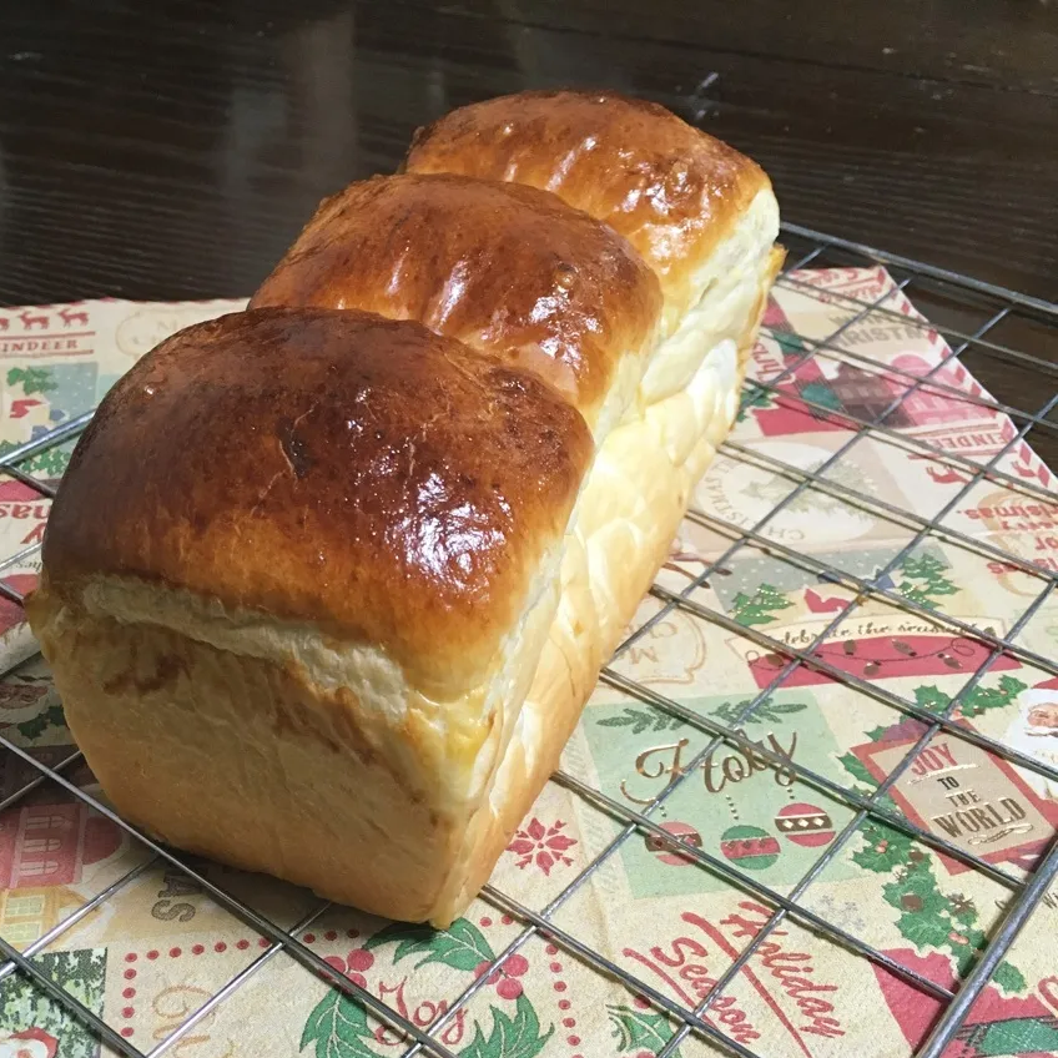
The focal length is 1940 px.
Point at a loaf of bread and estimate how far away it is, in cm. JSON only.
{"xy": [403, 499], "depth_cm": 39.1}
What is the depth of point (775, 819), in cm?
46.6
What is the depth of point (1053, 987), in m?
0.426
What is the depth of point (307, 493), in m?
0.392
